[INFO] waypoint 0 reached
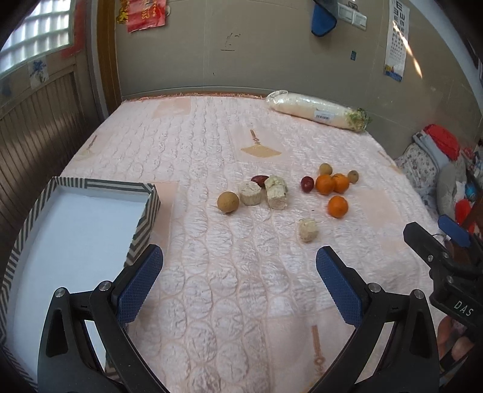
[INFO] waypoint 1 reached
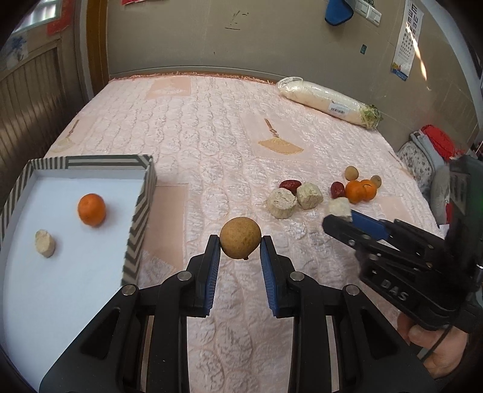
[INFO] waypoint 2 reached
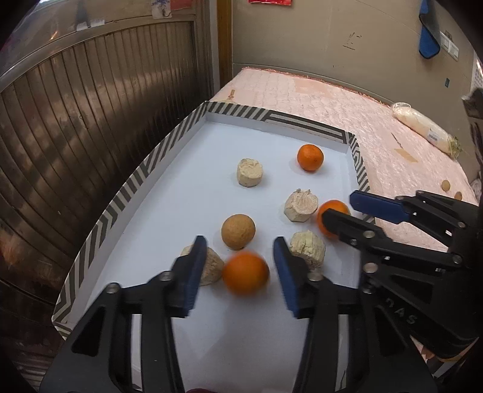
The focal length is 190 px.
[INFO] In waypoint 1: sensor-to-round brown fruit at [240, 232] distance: 11.2 cm
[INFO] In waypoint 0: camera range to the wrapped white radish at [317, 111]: 44.1 cm
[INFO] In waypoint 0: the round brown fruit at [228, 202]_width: 2.8 cm
